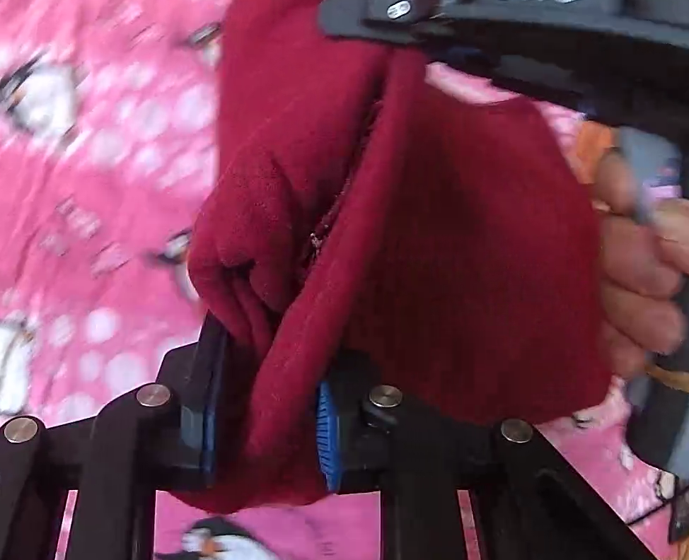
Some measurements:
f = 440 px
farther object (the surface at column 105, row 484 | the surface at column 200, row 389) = surface at column 200, row 389
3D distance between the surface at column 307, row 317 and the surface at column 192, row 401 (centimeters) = 2.9
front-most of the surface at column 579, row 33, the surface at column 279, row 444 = surface at column 579, row 33
